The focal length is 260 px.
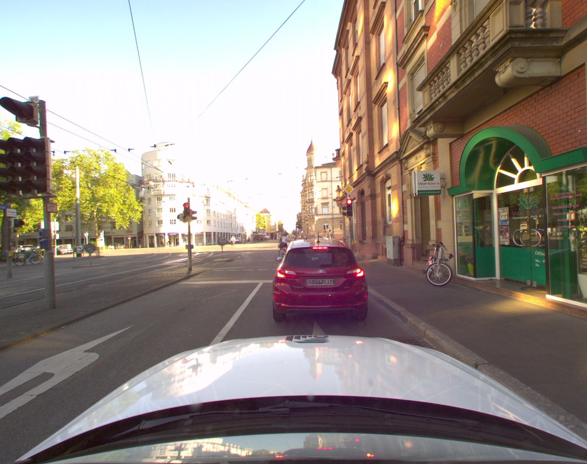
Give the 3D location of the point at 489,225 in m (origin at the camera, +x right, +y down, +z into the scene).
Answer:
(5.18, -0.18, 6.74)

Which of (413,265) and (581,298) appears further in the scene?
(413,265)

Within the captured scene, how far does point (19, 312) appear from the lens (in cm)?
558

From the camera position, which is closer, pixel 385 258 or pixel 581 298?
pixel 581 298

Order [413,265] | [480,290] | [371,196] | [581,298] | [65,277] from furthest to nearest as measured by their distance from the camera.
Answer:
[371,196] > [65,277] > [413,265] > [480,290] > [581,298]

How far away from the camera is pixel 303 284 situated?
4.33m

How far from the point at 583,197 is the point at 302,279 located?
457 centimetres

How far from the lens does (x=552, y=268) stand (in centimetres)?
464

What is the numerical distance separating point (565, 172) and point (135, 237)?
81062 millimetres

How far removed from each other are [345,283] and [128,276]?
997 cm

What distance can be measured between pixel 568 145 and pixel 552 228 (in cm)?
142

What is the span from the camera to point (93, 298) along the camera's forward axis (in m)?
6.60

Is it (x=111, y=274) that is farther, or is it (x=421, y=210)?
(x=111, y=274)

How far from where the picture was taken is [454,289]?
20.5 ft

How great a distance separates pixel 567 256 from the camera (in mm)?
4621

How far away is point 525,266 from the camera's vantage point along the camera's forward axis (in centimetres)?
568

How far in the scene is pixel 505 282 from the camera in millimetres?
5906

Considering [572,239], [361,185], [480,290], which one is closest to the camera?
[572,239]

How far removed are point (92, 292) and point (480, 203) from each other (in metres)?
11.9

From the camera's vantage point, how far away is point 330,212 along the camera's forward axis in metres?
62.4

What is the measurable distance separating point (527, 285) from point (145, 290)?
940 centimetres

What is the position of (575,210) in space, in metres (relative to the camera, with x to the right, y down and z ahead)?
(4.96, -0.37, 4.45)

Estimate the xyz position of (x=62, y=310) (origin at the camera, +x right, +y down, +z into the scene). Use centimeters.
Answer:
(-468, 157, 552)
